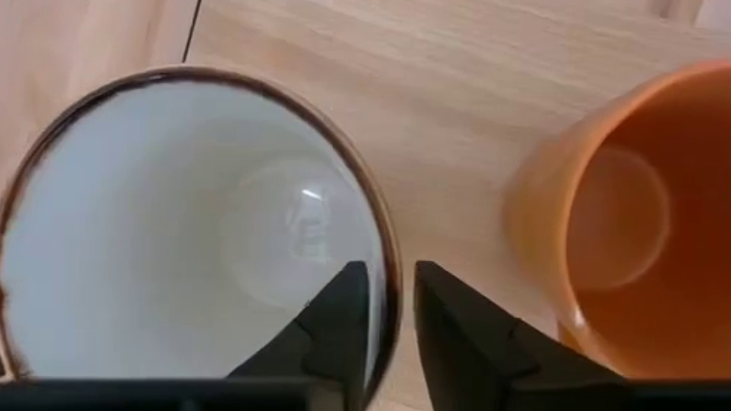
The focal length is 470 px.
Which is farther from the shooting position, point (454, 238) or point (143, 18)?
point (143, 18)

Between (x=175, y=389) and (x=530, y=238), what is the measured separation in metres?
0.14

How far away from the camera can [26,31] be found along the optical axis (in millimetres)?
284

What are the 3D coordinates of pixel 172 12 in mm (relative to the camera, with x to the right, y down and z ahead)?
(-116, -116, 276)

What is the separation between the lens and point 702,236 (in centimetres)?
18.4

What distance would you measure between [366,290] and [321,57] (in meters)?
0.16

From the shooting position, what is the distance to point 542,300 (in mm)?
220

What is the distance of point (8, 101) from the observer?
0.28m

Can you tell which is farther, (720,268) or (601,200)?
(601,200)

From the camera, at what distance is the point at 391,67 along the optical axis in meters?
0.22

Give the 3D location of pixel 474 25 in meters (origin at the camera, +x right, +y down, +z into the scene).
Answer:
(0.051, -0.084, 0.219)

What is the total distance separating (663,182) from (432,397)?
16.7cm

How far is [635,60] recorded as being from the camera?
8.37 inches

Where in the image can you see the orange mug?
[663, 241]

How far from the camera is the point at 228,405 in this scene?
3.5 centimetres

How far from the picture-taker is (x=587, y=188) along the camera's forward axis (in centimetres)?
21.1

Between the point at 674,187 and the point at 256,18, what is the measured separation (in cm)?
20.4
